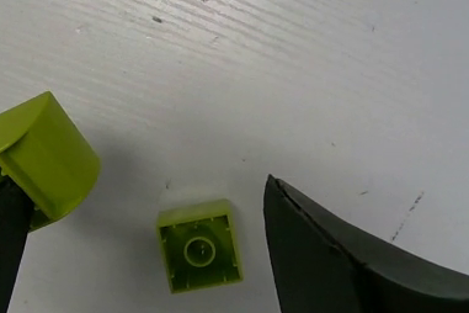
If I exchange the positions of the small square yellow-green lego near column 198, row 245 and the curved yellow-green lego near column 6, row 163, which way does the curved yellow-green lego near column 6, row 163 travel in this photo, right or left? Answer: Right
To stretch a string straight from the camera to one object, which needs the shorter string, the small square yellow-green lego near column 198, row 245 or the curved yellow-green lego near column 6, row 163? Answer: The curved yellow-green lego
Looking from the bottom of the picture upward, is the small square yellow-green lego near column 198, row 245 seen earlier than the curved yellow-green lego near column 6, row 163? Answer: Yes
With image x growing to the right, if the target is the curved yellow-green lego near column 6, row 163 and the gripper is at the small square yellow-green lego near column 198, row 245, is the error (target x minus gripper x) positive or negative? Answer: Negative
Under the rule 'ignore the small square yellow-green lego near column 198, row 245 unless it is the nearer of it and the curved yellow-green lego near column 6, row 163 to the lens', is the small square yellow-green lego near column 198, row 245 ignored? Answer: Yes
